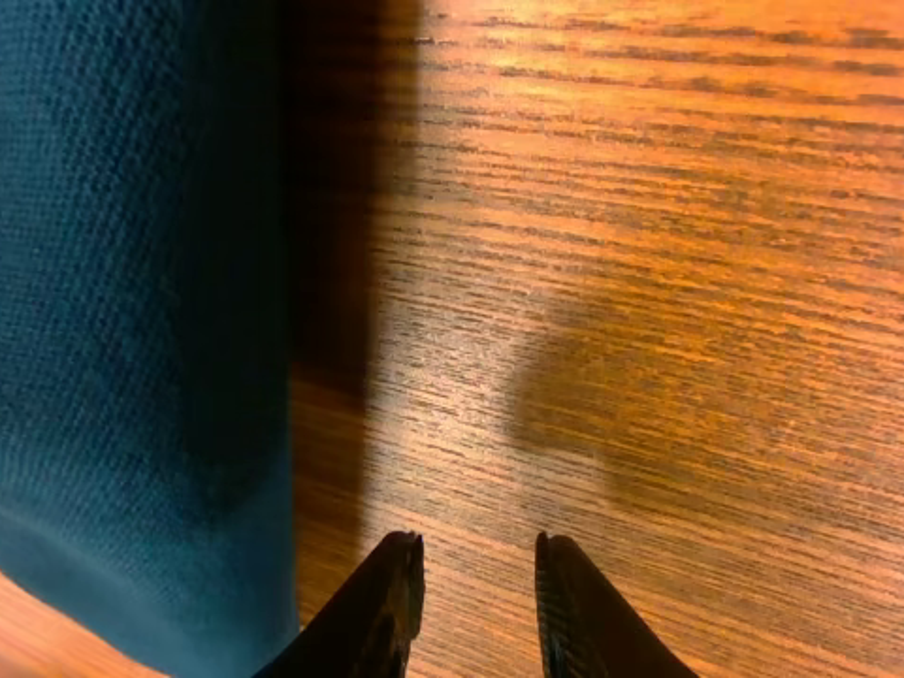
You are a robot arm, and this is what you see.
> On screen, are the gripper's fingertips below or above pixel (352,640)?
above
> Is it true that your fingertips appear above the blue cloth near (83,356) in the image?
no
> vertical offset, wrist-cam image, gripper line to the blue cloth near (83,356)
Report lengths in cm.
up by 3.1
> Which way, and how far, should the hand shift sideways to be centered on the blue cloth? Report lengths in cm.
left by 5.8
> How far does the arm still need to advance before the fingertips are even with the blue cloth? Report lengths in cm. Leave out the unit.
0.8
